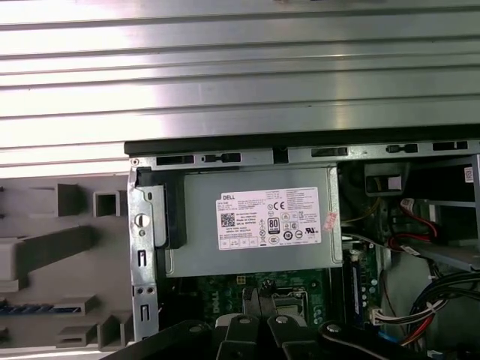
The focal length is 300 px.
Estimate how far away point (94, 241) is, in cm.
36.9
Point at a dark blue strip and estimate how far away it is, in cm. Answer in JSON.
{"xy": [37, 309], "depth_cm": 34.8}
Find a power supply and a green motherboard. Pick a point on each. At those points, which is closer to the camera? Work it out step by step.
Power supply: pixel (251, 228), depth ≈ 22.2 cm
Green motherboard: pixel (225, 289), depth ≈ 35.8 cm
Compare the depths: 22.2 < 35.8
Answer: power supply
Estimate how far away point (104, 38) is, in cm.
38.4
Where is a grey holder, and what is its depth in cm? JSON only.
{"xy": [44, 248], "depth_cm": 27.4}
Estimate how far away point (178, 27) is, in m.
0.386
